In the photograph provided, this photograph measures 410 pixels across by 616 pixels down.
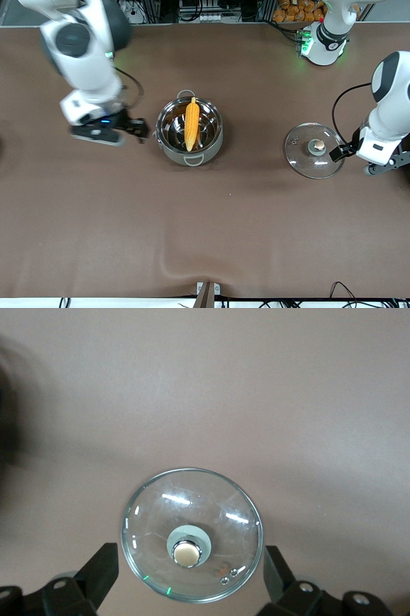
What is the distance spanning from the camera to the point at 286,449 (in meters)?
0.395

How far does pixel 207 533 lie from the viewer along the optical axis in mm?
418

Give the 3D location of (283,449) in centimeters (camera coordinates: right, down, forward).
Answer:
(12.3, -2.4, 39.5)

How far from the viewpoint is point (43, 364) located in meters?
0.403

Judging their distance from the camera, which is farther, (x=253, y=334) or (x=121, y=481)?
(x=121, y=481)

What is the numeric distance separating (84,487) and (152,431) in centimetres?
15.5

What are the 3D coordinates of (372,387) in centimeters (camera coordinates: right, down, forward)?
(25.0, -11.6, 37.2)

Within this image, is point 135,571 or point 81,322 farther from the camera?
point 135,571

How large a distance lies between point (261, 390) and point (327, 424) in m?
0.115

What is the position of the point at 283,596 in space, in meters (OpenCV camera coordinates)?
(0.031, 0.054, 0.101)

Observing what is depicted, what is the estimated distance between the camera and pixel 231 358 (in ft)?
1.249

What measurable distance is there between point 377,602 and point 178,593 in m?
0.403

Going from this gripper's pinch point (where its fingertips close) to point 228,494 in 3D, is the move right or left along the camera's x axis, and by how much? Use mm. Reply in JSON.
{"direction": "right", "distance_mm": 46}

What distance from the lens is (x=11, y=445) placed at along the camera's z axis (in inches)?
16.82

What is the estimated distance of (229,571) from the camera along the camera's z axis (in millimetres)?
424

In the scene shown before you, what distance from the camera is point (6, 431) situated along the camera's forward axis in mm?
424

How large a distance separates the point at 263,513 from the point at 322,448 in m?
0.140

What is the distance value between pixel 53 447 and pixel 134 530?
197 mm

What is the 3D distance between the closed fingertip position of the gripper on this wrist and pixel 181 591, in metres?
0.319

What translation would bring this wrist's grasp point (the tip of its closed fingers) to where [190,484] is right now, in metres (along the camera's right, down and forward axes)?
(-0.017, -0.029, 0.247)

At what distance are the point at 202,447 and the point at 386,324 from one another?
1.065 ft

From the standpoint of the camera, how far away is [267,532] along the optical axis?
0.416 meters

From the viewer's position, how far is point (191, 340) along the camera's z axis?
38.1 cm

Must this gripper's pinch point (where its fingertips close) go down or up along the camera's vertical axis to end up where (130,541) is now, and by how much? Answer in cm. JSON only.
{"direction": "down", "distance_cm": 7.2}

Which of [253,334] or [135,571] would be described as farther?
[135,571]
